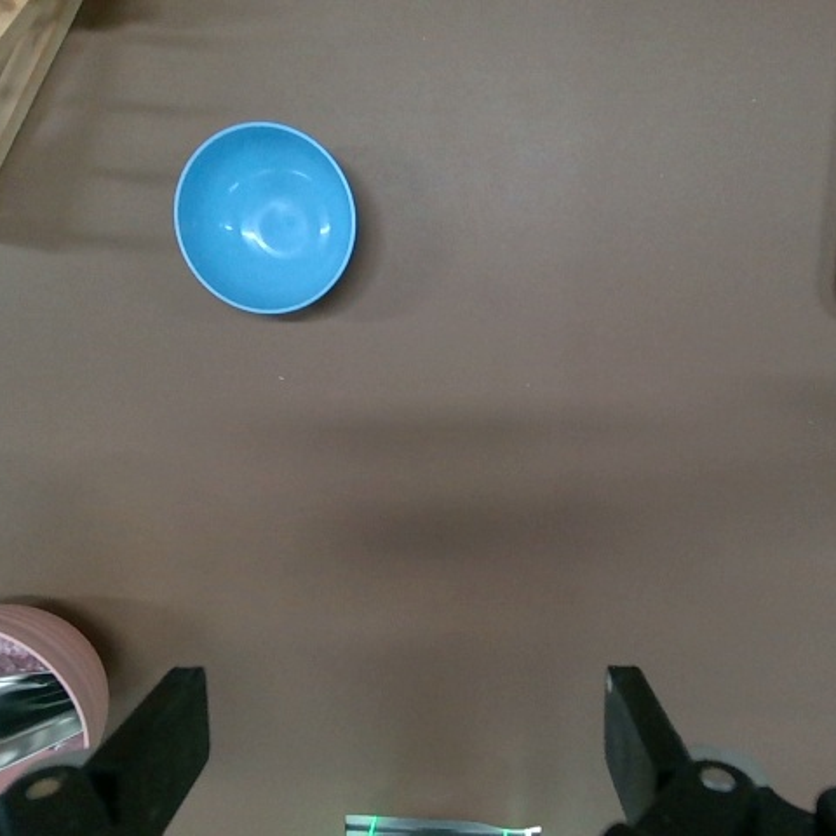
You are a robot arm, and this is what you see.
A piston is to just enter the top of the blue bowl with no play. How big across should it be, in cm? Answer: 12.2
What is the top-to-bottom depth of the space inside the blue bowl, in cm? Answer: 3.7
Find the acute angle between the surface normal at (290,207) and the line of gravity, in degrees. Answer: 7
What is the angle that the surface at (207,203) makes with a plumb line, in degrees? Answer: 42
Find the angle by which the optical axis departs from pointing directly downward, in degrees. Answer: 14
